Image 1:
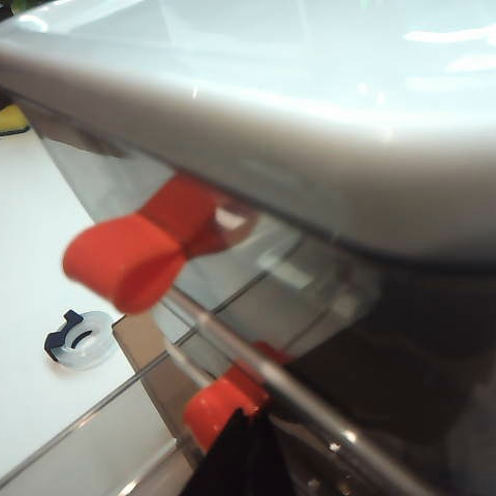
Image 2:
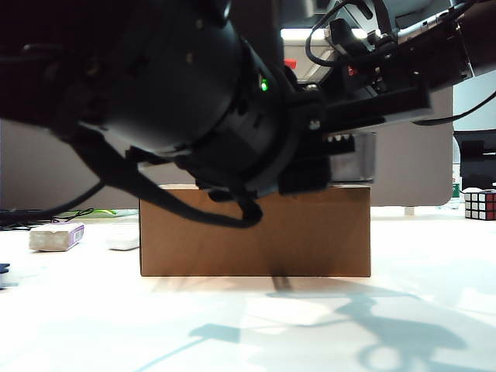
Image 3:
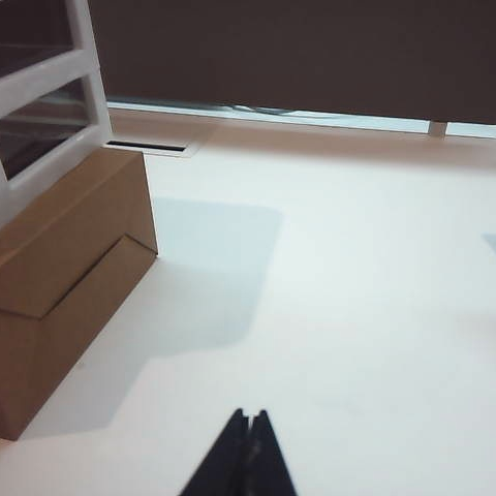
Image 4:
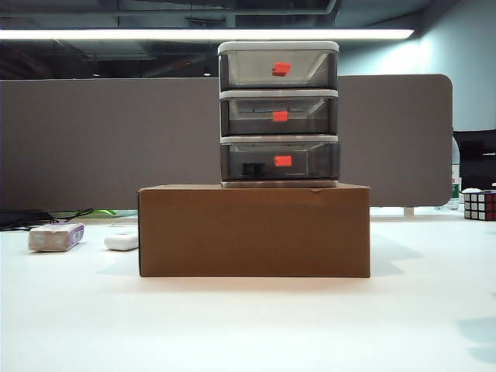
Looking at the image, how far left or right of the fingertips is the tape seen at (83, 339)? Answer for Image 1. 16.8 cm left
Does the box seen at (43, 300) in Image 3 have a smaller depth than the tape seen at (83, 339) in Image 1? yes
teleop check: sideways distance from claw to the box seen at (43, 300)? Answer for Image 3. 12.6 cm left
